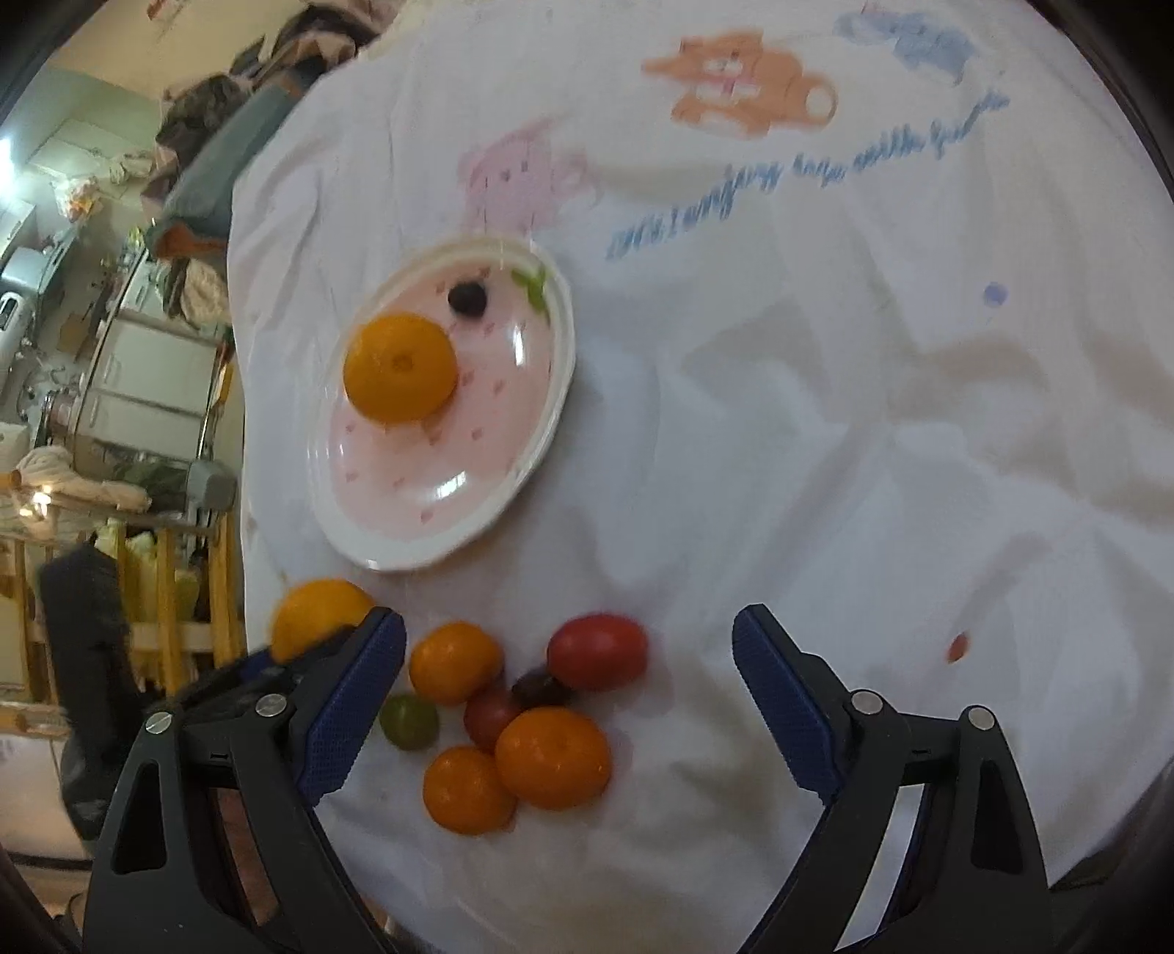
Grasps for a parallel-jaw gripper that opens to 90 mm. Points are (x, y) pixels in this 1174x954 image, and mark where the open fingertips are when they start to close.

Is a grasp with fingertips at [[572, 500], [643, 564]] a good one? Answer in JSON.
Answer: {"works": false, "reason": "misses"}

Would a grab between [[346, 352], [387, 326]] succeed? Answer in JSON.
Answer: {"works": false, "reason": "slips"}

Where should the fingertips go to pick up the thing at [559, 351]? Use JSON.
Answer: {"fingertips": [[507, 452], [561, 509]]}

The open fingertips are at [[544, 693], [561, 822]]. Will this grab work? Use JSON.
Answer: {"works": true}

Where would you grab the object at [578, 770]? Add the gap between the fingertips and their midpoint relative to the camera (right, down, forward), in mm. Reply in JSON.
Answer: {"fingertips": [[521, 686], [591, 827]], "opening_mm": 66, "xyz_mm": [-6, 106, 156]}

